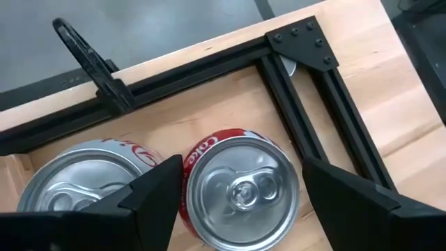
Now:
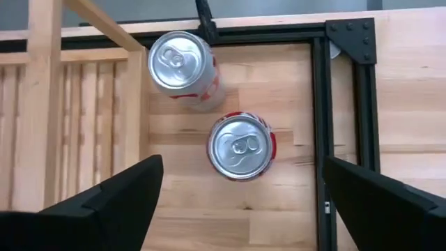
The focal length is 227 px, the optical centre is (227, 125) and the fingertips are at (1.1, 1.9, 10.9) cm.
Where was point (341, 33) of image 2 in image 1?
[288, 43]
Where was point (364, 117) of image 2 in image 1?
[350, 126]
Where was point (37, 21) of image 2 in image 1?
out of view
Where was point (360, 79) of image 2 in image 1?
[329, 87]
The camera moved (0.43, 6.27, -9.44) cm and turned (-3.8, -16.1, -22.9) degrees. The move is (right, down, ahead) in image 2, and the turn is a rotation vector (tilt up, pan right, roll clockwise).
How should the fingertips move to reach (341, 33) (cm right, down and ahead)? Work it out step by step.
Same point in image 1: (288, 43)
Lens distortion: small
With the camera's turn undone = (288, 43) rotated by (3.8, 16.1, 22.9) degrees = (403, 62)
Shift in x = 403 - 341 = 62 px
Pixels from centre = 403 - 227 = 176 px
Depth = (focal length * move right - pixels from centre * move ahead) / shift = (227 * 0.43 - 176 * (-9.44)) / 62 = (97.61 - (-1661.44)) / 62 = 1759.05 / 62 = 28.4 cm
Right of the camera ≈ 14.4 cm
Down from the camera ≈ -11.6 cm
Offset = (right, down, depth) - fingertips = (14.4, -11.6, 28.4) - (1.1, 1.9, 10.9) = (13.3, -13.5, 17.5) cm
Is that point where the fingertips would close? no
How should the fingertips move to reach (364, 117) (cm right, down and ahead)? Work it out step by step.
Same point in image 1: (350, 126)
Lens distortion: small
With the camera's turn undone = (350, 126) rotated by (3.8, 16.1, 22.9) degrees = (437, 183)
Shift in x = 437 - 364 = 73 px
Pixels from centre = 437 - 227 = 210 px
Depth = (focal length * move right - pixels from centre * move ahead) / shift = (227 * 0.43 - 210 * (-9.44)) / 73 = (97.61 - (-1982.4)) / 73 = 2080.01 / 73 = 28.5 cm
Right of the camera = (x - centre x) * depth / focal length = (364 - 227) * 28.5 / 227 = 17.2 cm
Down from the camera = (y - centre y) * depth / focal length = (117 - 125) * 28.5 / 227 = -1.0 cm
Offset = (right, down, depth) - fingertips = (17.2, -1.0, 28.5) - (1.1, 1.9, 10.9) = (16.1, -2.9, 17.6) cm
Is that point where the fingertips would close? no
